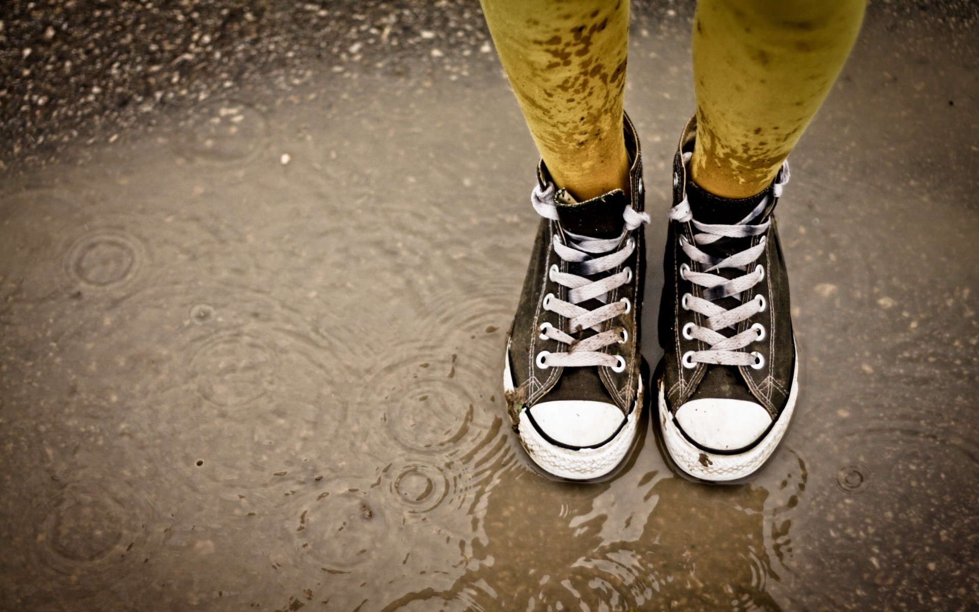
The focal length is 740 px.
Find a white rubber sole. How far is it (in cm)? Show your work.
Pixel: (723, 461)
Edges: (670, 455), (787, 429)
Size in the image = sqrt((787 - 670)**2 + (455 - 429)**2) = 120 px
True size ~ 7.9 cm
Distance from the camera = focal length * true size / size in the image = 740 * 7.9 / 120 = 48.7 cm
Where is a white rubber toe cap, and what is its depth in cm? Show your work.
Pixel: (722, 422)
Edges: (676, 420), (771, 424)
Size in the image = sqrt((771 - 676)**2 + (424 - 420)**2) = 95 px
True size ~ 6.0 cm
Distance from the camera = focal length * true size / size in the image = 740 * 6.0 / 95 = 46.7 cm
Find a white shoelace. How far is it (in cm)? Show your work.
Pixel: (723, 286)
Edges: (688, 153), (720, 364)
Size in the image = sqrt((720 - 688)**2 + (364 - 153)**2) = 213 px
True size ~ 14.1 cm
Distance from the camera = focal length * true size / size in the image = 740 * 14.1 / 213 = 49.0 cm
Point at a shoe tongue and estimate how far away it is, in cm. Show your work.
Pixel: (723, 217)
Edges: (718, 197), (727, 334)
Size in the image = sqrt((727 - 718)**2 + (334 - 197)**2) = 137 px
True size ~ 8.6 cm
Distance from the camera = focal length * true size / size in the image = 740 * 8.6 / 137 = 46.5 cm
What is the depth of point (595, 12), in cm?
35.5
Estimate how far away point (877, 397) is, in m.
0.535
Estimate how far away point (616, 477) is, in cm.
51.2
